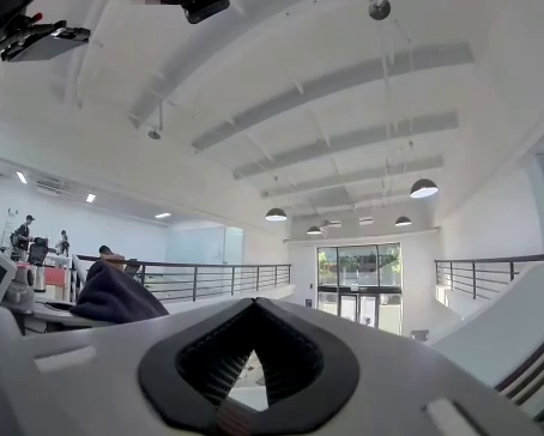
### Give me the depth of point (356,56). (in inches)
approx. 63.3 inches

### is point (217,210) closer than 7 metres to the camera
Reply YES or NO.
YES

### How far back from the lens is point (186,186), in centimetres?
approx. 330.6 centimetres

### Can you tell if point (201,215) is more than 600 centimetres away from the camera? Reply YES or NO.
NO

